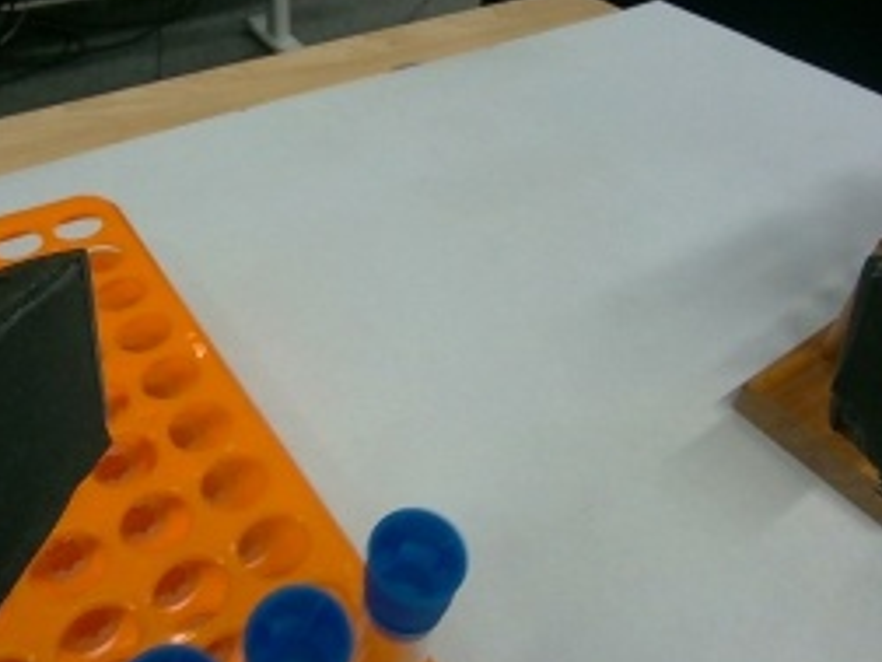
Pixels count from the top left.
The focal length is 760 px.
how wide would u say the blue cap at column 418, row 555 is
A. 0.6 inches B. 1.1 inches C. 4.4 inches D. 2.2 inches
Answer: A.
